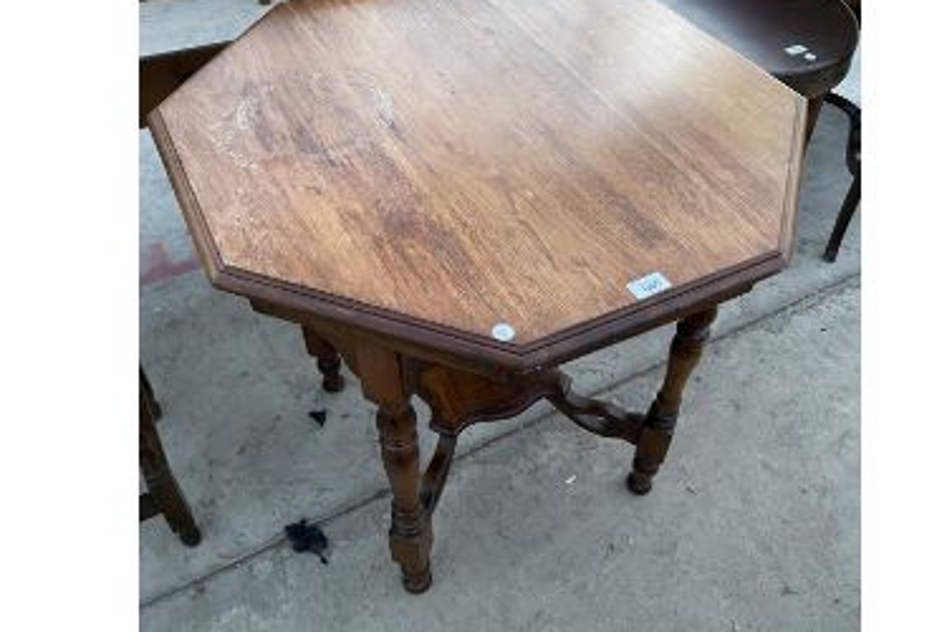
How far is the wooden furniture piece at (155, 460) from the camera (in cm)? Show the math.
Edges: (140, 366), (197, 544)
True size ≈ 37.1 cm
Size in the image = √((197 - 140)² + (544 - 366)²) = 187 px
Focal length ≈ 770 px
Depth = focal length × true size / size in the image = 770 × 37.1 / 187 = 152.8 cm
